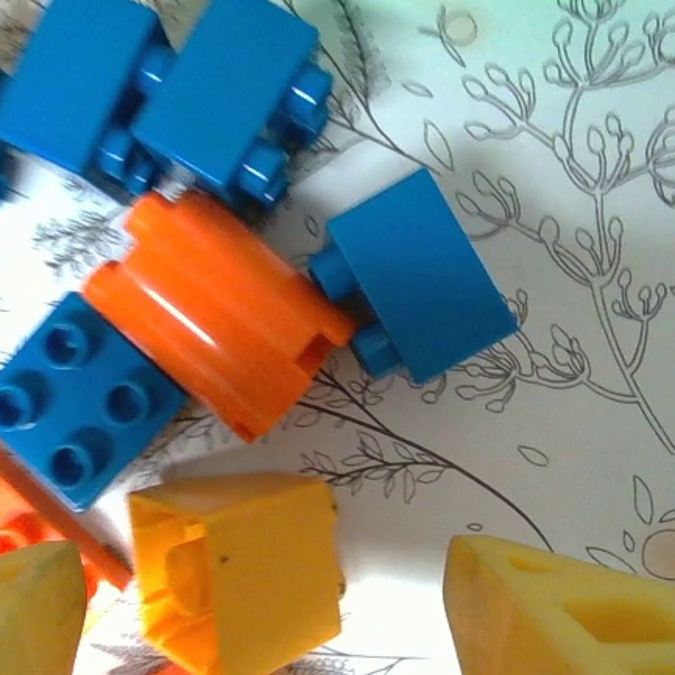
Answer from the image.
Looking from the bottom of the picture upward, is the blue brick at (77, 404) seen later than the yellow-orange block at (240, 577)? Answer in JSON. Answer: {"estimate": "yes"}
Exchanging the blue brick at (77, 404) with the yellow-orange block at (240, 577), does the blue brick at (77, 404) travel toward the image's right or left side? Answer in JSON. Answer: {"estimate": "right"}
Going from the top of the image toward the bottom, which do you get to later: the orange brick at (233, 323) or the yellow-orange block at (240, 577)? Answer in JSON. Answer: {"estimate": "the yellow-orange block"}
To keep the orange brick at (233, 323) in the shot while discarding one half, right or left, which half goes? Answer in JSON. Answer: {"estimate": "right"}
